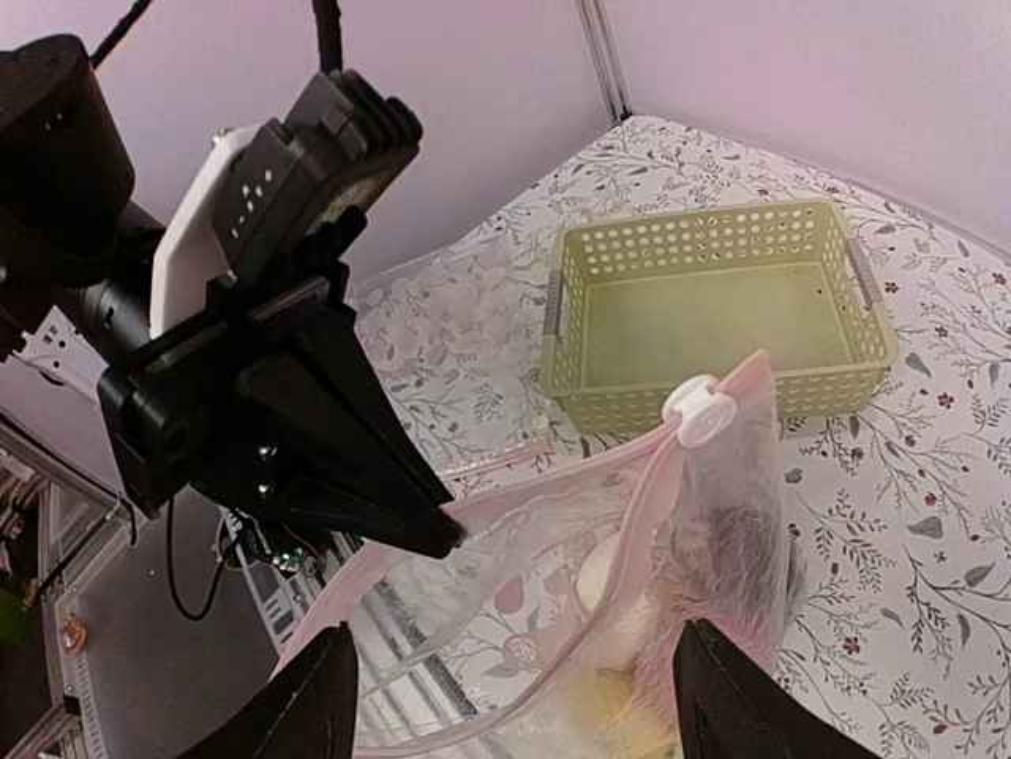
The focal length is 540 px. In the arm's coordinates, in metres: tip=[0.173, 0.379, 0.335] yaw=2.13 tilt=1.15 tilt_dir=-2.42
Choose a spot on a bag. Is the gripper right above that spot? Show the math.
Bag: pixel (528, 644)
Going straight down, the gripper lands at: (661, 709)
Error right in the image ≈ -0.099 m
Error up in the image ≈ 0.064 m
Image right, in the arm's axes = (cos(yaw), sin(yaw)) = (cos(2.13), sin(2.13)) = (-0.531, 0.848)
Image up, in the arm's axes = (-sin(yaw), cos(yaw)) = (-0.848, -0.531)
Move = error right * image right + error up * image up = -0.099 * (-0.531, 0.848) + 0.064 * (-0.848, -0.531) = (-0.002, -0.118) m
New position = tip + move = (0.173, 0.379) + (-0.002, -0.118) = (0.171, 0.261) m
Distance to move = sqrt((-0.002)^2 + (-0.118)^2) = 0.118 m
Lined up (within 0.02 m)? 0.118 >= 0.02, so no
